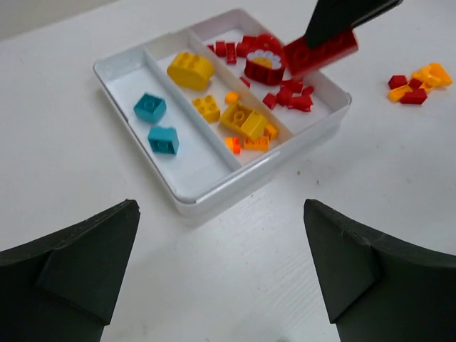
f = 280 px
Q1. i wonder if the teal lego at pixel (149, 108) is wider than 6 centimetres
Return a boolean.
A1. false

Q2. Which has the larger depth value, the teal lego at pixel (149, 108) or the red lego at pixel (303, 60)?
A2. the teal lego

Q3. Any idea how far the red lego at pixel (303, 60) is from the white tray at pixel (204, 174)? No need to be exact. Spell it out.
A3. seventeen centimetres

